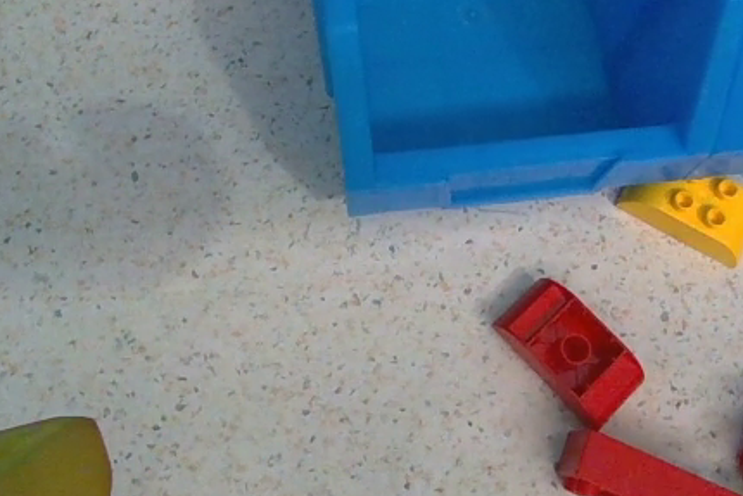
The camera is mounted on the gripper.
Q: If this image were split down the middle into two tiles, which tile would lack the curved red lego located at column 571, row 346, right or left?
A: Left
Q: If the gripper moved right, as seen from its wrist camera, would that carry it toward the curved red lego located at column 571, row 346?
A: Yes
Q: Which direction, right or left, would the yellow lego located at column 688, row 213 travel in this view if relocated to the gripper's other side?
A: Left
